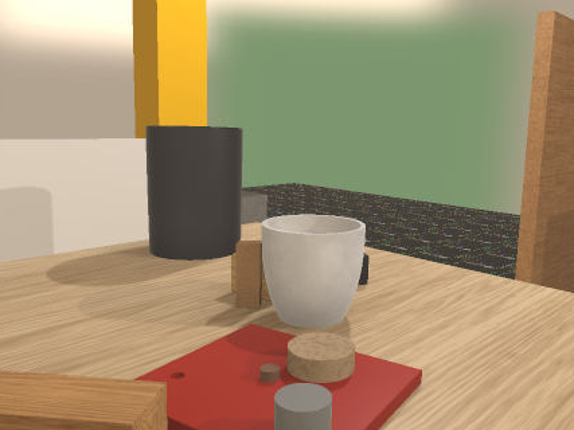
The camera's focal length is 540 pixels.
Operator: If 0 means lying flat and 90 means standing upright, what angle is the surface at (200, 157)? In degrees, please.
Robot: about 90°
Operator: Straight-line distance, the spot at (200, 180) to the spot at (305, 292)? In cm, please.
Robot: about 27.9 cm
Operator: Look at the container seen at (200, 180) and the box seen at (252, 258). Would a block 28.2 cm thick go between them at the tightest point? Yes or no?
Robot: no
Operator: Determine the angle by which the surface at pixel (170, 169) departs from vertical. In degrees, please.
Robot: about 1°
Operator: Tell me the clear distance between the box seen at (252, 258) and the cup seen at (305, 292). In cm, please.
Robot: about 0.6 cm
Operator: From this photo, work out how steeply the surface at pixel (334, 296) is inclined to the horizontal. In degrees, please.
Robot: about 76°
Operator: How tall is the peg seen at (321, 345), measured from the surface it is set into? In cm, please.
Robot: about 1.6 cm
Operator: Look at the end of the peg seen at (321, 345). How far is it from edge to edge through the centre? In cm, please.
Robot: about 4.8 cm
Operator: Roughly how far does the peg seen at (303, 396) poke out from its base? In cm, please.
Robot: about 2.4 cm
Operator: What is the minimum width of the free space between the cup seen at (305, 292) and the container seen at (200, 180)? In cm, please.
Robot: about 18.8 cm
